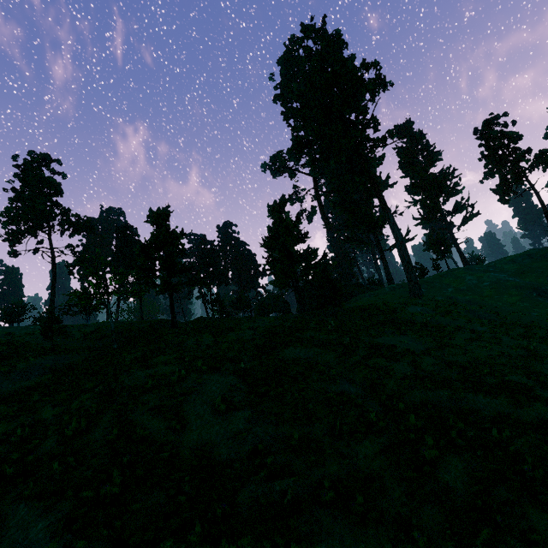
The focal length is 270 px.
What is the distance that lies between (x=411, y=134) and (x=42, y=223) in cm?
7727

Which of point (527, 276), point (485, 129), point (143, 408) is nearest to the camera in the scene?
point (143, 408)

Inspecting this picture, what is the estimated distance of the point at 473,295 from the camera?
118ft

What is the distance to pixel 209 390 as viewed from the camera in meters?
11.6

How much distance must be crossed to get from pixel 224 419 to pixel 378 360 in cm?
902

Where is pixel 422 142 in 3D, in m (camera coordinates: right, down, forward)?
(35.65, -31.54, 65.75)

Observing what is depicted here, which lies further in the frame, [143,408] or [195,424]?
[143,408]

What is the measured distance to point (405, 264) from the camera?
37.0 metres

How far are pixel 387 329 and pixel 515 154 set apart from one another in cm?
3774

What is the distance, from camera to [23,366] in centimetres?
1619

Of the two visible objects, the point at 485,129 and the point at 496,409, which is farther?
the point at 485,129

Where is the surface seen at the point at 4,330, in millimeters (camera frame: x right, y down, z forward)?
(-28809, 6092, 29312)

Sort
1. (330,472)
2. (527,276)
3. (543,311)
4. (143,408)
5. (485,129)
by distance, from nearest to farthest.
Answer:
(330,472) < (143,408) < (543,311) < (527,276) < (485,129)

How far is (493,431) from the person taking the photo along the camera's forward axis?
851 cm

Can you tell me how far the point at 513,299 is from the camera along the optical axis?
32.6 m

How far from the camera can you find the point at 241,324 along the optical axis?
2525 centimetres

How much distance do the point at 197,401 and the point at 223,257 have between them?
6199cm

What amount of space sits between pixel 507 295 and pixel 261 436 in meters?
38.7

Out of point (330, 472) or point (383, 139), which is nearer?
point (330, 472)

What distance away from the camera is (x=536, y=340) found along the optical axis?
22.1 meters

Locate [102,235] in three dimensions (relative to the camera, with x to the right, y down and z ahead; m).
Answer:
(-44.45, -9.86, 70.94)

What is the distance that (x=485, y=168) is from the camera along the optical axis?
1690 inches

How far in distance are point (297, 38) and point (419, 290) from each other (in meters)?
63.1
